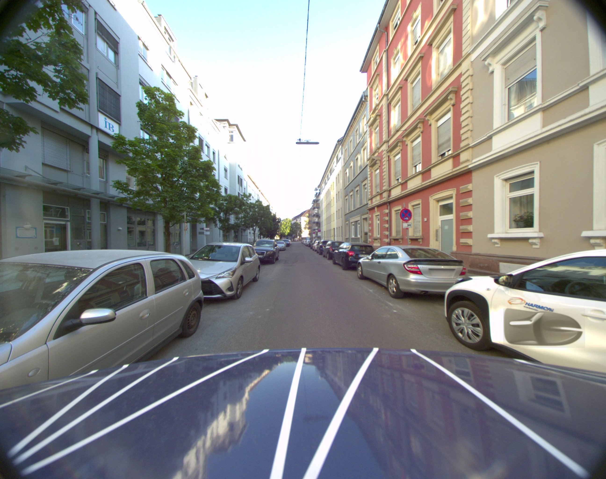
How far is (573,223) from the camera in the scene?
5214 mm

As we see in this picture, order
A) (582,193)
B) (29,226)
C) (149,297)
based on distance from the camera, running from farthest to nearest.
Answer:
(29,226) > (582,193) > (149,297)

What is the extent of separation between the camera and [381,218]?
16610 mm

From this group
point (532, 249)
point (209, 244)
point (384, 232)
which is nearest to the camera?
point (532, 249)

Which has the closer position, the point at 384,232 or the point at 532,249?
the point at 532,249

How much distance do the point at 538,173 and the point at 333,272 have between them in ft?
26.0

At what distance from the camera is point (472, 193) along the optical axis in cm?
817

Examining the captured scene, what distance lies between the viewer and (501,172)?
23.0 feet

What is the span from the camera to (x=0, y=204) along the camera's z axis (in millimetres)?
7165

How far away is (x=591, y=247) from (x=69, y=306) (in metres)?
9.09

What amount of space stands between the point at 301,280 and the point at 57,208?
35.1ft

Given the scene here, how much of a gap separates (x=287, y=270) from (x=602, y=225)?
1048 centimetres

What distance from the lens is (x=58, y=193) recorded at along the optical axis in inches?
308

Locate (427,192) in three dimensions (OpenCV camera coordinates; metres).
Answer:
(6.37, -2.56, 10.97)

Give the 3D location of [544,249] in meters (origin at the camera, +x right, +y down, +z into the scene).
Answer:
(6.59, 0.20, 5.82)

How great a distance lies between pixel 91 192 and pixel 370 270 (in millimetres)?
12509

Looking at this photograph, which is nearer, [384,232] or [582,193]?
[582,193]

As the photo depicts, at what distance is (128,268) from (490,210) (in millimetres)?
10053

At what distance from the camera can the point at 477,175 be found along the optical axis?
7942 mm

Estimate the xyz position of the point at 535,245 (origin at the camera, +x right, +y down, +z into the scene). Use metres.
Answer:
(6.50, 0.09, 5.98)

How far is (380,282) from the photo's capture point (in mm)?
6317

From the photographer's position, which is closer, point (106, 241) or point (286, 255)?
point (106, 241)

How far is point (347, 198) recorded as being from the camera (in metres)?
28.1
